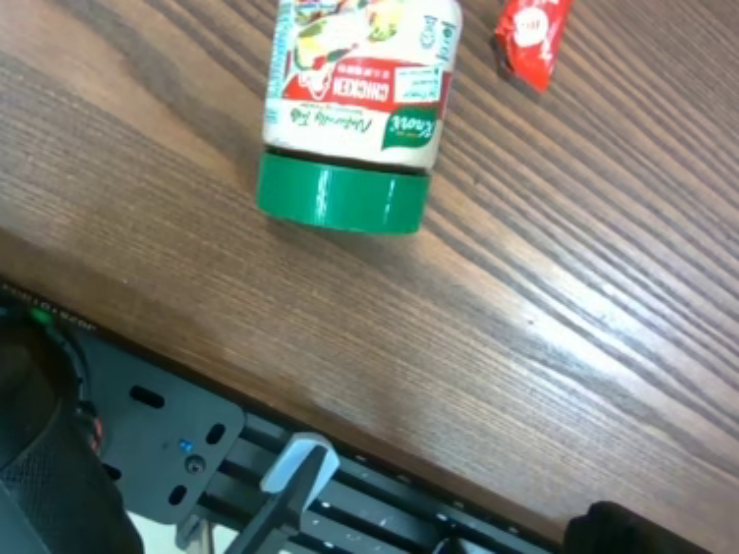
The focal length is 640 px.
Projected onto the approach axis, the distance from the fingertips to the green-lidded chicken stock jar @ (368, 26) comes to 6 inches.
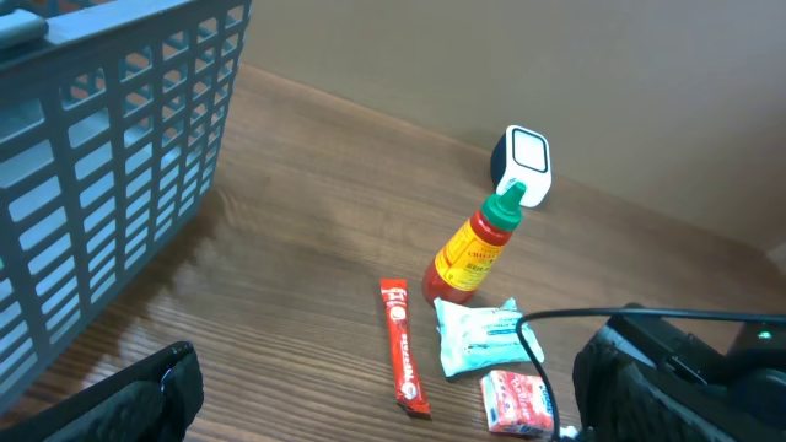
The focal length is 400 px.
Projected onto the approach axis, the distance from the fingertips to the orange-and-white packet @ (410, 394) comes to 8 inches.
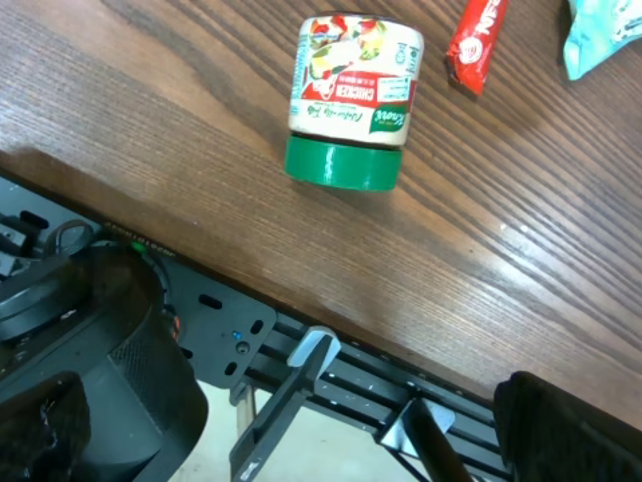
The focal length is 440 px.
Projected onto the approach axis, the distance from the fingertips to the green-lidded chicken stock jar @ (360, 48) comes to 6 inches.
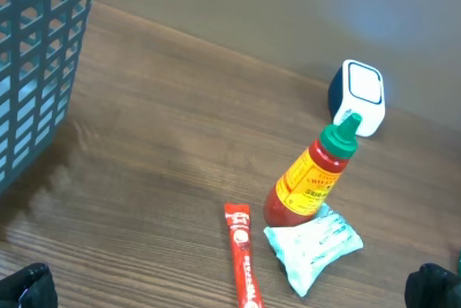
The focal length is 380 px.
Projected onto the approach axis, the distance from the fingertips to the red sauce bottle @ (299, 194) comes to 12 inches.
